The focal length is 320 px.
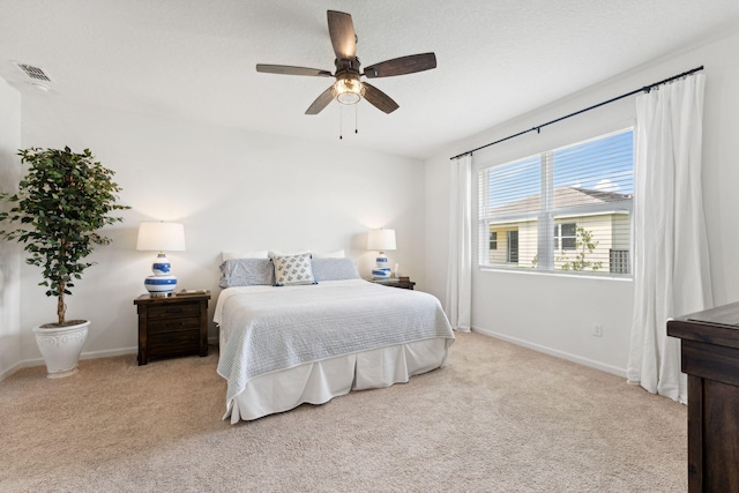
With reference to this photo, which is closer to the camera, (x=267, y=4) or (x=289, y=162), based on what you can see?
(x=267, y=4)

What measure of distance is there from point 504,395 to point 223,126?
3.96 meters

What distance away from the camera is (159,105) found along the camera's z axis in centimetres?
317

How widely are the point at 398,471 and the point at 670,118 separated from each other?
306cm

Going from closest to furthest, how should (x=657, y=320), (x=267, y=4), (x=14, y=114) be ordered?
(x=267, y=4), (x=657, y=320), (x=14, y=114)

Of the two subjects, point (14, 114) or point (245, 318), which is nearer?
point (245, 318)

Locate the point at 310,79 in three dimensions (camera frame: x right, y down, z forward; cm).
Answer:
(-50, -141, 268)

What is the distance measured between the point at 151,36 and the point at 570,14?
2.72 meters

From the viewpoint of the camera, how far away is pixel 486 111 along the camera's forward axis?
3.37m

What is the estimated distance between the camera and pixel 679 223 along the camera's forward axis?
90.2 inches

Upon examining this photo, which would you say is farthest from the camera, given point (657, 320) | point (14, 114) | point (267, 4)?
point (14, 114)

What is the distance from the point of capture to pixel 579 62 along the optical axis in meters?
2.47

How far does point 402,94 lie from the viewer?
2969 mm

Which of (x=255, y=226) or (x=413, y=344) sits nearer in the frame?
(x=413, y=344)

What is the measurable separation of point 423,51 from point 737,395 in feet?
8.06

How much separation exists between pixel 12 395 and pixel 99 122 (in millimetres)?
2511

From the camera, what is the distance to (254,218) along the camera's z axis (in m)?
3.94

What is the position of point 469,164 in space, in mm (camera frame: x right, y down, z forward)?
(1311, -1076, 4176)

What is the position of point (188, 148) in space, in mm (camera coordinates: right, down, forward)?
(-2049, -1113, 3605)

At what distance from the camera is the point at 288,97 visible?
3010 millimetres

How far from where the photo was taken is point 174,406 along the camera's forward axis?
219 cm

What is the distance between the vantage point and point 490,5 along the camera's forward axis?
74.6 inches

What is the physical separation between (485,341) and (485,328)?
0.32m
